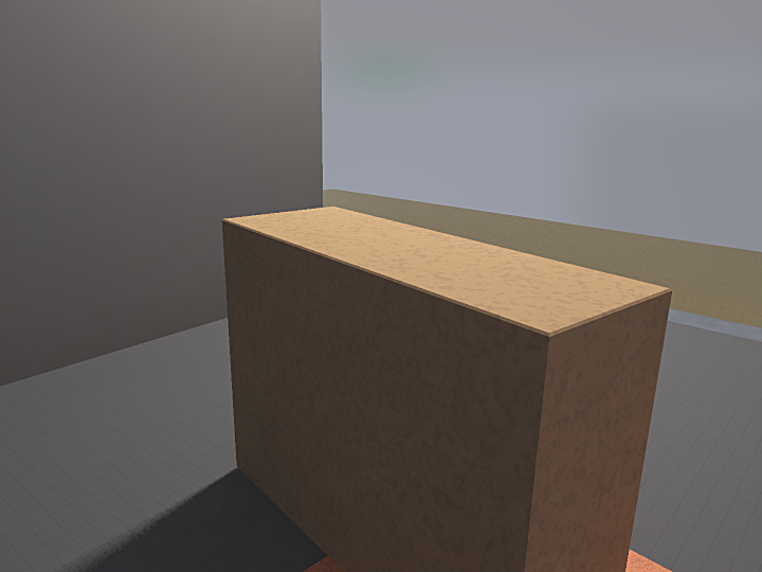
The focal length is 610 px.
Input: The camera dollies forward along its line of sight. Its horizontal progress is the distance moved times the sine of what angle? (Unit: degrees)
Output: 73 degrees.
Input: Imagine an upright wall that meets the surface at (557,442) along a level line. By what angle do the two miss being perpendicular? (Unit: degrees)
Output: 90 degrees.
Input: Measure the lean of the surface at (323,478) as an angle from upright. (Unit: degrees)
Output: 0 degrees.
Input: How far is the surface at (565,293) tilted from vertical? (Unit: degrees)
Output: 90 degrees.
